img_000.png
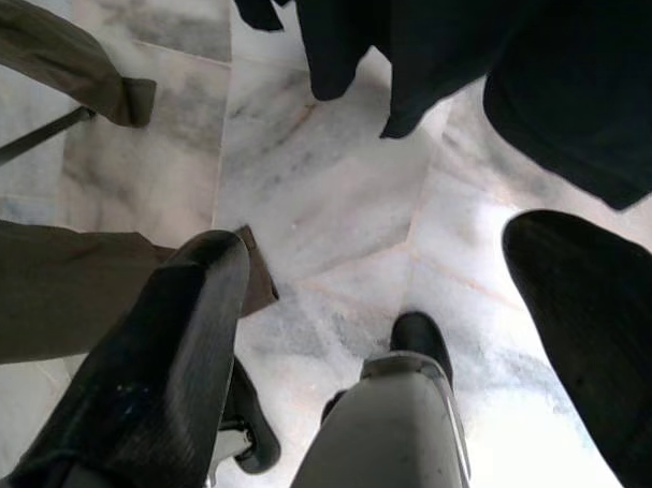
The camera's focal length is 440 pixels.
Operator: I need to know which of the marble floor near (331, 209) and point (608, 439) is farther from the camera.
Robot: The marble floor near (331, 209).
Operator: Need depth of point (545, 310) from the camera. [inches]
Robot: About 3.4 in.
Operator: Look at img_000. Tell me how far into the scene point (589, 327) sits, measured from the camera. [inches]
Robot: About 2.9 in.
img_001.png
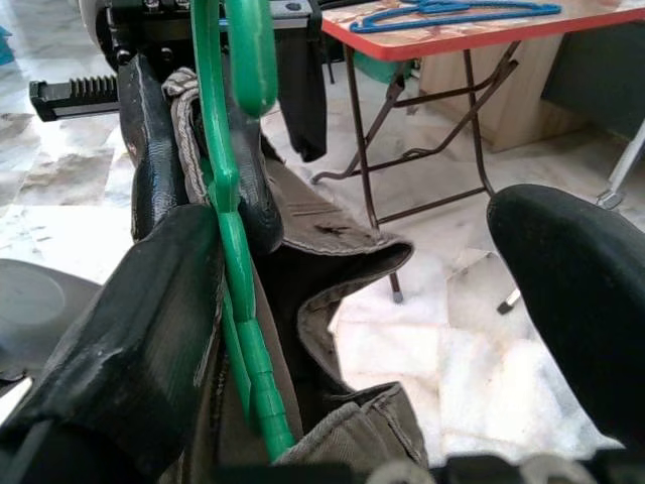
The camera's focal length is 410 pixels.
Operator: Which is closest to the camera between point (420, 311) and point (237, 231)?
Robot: Point (237, 231).
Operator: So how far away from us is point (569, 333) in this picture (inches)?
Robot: About 2.9 in.
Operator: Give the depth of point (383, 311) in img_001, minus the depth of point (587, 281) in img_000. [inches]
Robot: 38.8 in.
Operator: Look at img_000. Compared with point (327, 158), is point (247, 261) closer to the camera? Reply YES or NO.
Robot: YES.
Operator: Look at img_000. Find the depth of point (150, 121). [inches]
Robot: About 27.7 in.
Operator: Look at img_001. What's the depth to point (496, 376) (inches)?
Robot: About 36.6 in.
